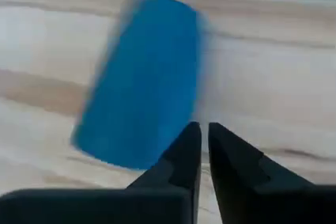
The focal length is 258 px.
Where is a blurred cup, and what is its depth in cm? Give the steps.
Location: (144, 77)
Opposite edges: (116, 165), (182, 3)
Span in the image = sqrt((182 - 116)^2 + (165 - 3)^2) = 175 px
Actual span: about 11.4 cm
Depth = focal length * actual span / span in the image = 258 * 11.4 / 175 = 16.8 cm
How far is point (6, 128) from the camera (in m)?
0.270
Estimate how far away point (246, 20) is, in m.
0.201
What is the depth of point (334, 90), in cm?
18.5
